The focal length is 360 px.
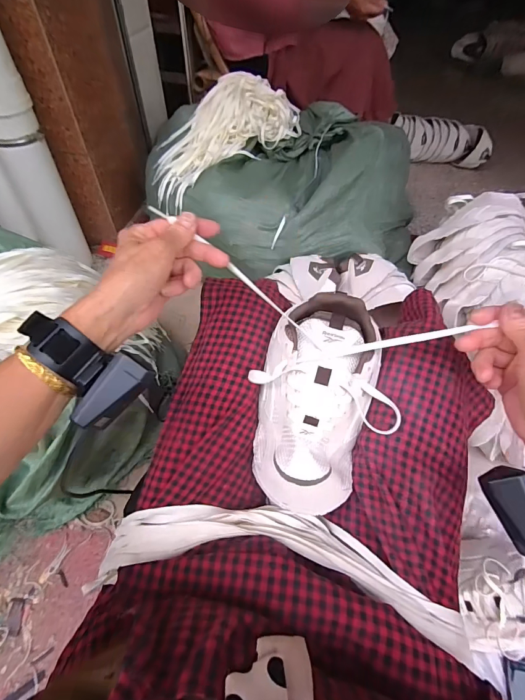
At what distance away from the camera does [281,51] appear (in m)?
1.033

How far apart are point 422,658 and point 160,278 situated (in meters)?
0.355

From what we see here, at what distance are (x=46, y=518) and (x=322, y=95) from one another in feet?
4.419

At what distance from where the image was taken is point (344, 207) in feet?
2.640

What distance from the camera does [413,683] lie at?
0.247 metres

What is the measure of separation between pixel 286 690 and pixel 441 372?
0.302 meters

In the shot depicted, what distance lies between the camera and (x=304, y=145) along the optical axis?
2.821 feet

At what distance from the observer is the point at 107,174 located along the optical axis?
38.45 inches

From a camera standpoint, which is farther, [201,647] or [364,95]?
[364,95]

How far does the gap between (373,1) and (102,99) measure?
75.3 centimetres

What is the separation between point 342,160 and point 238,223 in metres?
0.261

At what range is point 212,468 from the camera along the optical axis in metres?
0.382

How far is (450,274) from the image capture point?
72.3 centimetres

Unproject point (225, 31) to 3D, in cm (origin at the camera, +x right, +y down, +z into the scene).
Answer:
(-11.0, -93.6, 104.5)

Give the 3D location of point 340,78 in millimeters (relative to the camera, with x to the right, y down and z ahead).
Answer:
(236, -821, 1075)

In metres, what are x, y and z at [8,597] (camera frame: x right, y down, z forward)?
(-0.475, 0.463, 0.666)

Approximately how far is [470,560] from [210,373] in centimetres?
53.7

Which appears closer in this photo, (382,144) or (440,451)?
(440,451)

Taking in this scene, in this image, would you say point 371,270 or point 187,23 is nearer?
point 371,270

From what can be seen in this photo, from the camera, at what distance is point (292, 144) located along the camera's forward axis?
0.857 m

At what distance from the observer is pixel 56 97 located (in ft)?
2.597

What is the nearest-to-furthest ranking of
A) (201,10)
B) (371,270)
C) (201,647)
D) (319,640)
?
1. (201,647)
2. (319,640)
3. (371,270)
4. (201,10)

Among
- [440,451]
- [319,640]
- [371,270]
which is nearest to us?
[319,640]
